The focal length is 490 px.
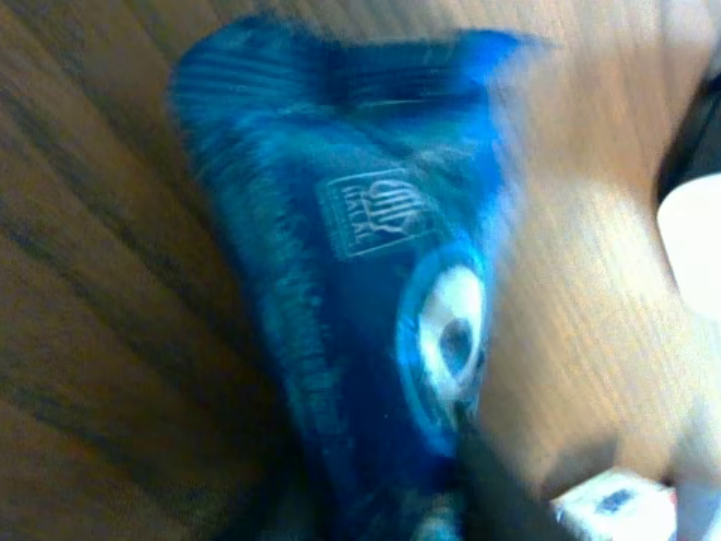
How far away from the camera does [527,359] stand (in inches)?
5.73

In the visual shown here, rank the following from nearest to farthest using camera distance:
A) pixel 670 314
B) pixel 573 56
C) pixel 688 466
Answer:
pixel 573 56 → pixel 670 314 → pixel 688 466

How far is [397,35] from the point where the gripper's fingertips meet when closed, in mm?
83

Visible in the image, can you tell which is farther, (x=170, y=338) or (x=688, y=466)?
(x=688, y=466)

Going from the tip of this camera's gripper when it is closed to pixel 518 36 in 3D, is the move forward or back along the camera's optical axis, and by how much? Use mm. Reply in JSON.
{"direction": "forward", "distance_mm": 28}

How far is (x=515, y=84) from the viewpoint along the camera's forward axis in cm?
12.5

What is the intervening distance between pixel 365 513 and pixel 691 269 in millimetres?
195

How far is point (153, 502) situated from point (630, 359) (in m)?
0.183

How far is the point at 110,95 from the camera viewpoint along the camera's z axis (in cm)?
6.8

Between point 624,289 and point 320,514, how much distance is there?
155mm

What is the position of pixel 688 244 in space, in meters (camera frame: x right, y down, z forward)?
(0.132, -0.011, 0.193)

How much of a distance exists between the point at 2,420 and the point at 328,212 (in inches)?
2.05

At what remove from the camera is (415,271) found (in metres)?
0.073

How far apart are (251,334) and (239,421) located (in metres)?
0.016

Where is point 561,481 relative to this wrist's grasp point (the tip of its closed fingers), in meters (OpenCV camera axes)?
(0.069, 0.040, 0.075)

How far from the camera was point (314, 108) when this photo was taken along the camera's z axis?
77mm

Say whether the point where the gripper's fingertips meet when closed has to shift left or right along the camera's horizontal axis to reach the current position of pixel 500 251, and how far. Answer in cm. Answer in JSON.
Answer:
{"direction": "right", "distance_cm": 3.6}

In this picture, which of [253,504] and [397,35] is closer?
[253,504]

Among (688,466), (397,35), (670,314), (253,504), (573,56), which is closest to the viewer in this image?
(253,504)

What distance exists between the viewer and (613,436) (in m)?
0.193

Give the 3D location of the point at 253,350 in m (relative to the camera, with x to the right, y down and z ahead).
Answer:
(-0.019, 0.014, 0.088)

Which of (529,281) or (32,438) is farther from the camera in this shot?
(529,281)

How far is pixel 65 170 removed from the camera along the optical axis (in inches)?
2.60

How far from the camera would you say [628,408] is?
0.199 m

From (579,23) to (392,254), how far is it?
114 mm

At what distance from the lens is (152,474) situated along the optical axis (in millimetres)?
79

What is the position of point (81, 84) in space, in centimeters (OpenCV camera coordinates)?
(-3.8, -2.5, 6.6)
